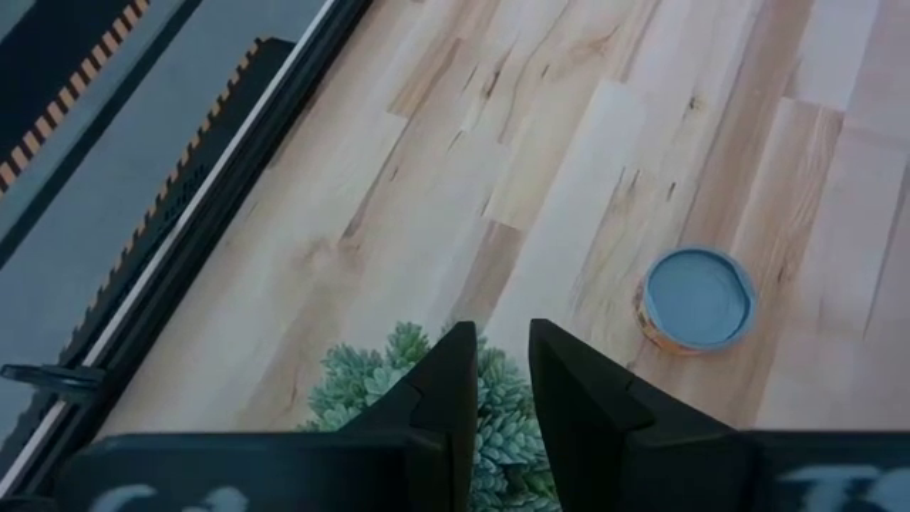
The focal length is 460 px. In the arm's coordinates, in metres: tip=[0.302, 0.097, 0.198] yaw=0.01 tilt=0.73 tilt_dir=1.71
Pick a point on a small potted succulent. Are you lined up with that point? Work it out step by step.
Small potted succulent: pixel (506, 428)
Spot straight below the gripper: (510, 387)
Error right in the picture ≈ -0.002 m
Error up in the picture ≈ -0.017 m
Picture right, in the arm's axes = (cos(yaw), sin(yaw)) = (cos(0.01), sin(0.01)) = (1.000, 0.010)
Picture up, in the arm's axes = (-sin(yaw), cos(yaw)) = (-0.010, 1.000)
Move = error right × picture right + error up × picture up = -0.002 × (1.000, 0.010) + (-0.017) × (-0.010, 1.000) = (-0.002, -0.017) m
New position = tip + move = (0.302, 0.097) + (-0.002, -0.017) = (0.300, 0.080) m
Distance to move = √((-0.002)² + (-0.017)²) = 0.017 m
Lined up (within 0.02 m)? 0.017 < 0.02, so yes
